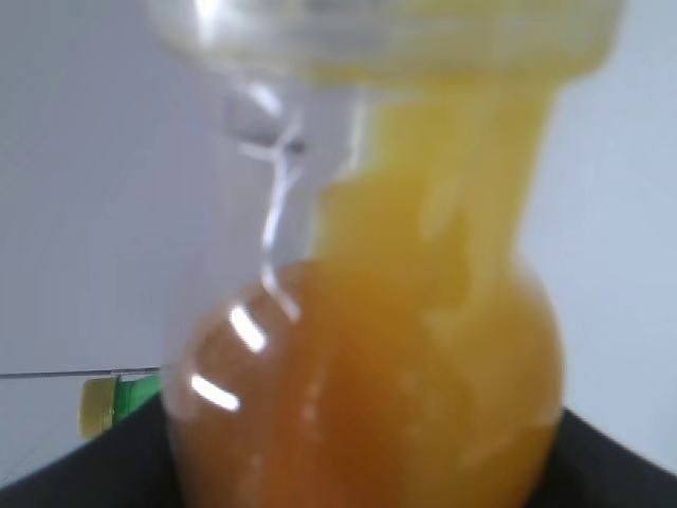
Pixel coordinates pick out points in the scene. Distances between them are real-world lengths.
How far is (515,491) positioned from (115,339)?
33.7 centimetres

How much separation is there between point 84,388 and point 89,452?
0.232m

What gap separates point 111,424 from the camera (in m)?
0.271

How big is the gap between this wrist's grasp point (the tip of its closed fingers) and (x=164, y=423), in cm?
4.9

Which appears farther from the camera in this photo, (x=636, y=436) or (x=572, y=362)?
(x=572, y=362)

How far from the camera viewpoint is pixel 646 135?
0.728ft

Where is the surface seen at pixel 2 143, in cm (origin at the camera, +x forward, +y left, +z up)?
(34.5, 22.3, 6.3)

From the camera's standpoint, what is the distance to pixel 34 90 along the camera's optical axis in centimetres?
33.9

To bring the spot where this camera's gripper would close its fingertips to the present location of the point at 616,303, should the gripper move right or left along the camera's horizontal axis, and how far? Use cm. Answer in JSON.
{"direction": "right", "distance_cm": 11.7}

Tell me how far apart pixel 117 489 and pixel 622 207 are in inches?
8.87

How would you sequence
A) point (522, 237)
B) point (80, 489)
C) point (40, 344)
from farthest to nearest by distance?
point (40, 344)
point (522, 237)
point (80, 489)

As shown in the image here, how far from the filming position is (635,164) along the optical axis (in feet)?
0.738

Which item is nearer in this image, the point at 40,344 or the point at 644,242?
the point at 644,242

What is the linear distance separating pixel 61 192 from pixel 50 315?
85mm

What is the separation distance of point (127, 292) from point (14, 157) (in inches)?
4.52

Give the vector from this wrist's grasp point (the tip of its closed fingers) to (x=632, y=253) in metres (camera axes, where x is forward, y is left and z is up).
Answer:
(0.100, -0.120, 0.026)

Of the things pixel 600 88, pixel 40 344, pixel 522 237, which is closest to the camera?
pixel 600 88

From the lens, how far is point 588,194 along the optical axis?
247 mm

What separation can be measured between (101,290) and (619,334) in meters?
0.316

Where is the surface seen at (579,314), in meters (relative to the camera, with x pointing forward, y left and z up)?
(0.247, -0.112, -0.036)

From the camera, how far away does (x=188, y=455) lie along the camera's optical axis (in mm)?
80

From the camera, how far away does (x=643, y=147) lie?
0.222m

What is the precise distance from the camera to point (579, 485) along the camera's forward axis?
0.066 metres

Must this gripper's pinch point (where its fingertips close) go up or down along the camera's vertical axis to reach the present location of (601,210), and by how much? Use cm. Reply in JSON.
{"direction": "up", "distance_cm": 4.6}

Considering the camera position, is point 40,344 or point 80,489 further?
point 40,344

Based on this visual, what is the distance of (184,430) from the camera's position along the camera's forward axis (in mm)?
81

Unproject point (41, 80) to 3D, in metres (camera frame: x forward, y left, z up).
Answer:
(0.338, 0.194, 0.102)
